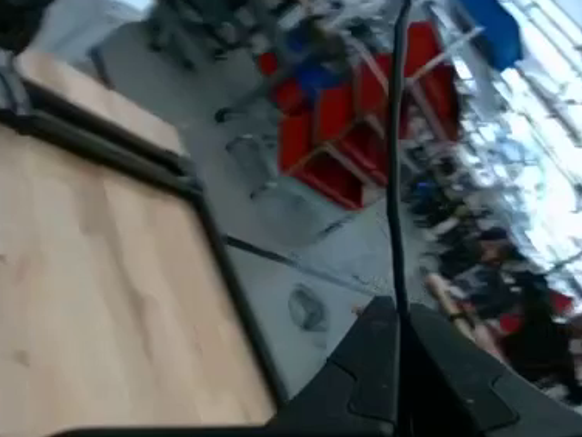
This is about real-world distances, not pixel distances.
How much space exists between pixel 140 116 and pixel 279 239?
7.995 ft

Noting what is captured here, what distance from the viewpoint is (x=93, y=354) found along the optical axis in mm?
468

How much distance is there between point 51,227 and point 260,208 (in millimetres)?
2771

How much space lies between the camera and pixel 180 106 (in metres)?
3.202

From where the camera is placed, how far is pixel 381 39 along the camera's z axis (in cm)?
336.4

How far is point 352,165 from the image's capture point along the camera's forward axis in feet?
11.583

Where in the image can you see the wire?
(393,186)

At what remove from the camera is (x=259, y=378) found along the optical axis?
0.654m

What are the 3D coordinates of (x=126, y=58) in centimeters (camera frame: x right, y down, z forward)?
(-91.1, -89.7, 296.7)

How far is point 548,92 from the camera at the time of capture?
13.950 feet

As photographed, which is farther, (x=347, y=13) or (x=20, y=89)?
(x=347, y=13)

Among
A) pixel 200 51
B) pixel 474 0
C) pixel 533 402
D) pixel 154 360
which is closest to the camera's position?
pixel 533 402

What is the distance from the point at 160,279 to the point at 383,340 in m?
0.562

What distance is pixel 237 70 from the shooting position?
167.20 inches

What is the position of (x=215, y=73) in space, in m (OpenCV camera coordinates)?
(-0.589, -1.166, 4.185)

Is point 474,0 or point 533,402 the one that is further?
point 474,0

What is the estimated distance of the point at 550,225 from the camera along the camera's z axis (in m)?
4.096

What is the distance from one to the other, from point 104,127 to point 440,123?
3.152m
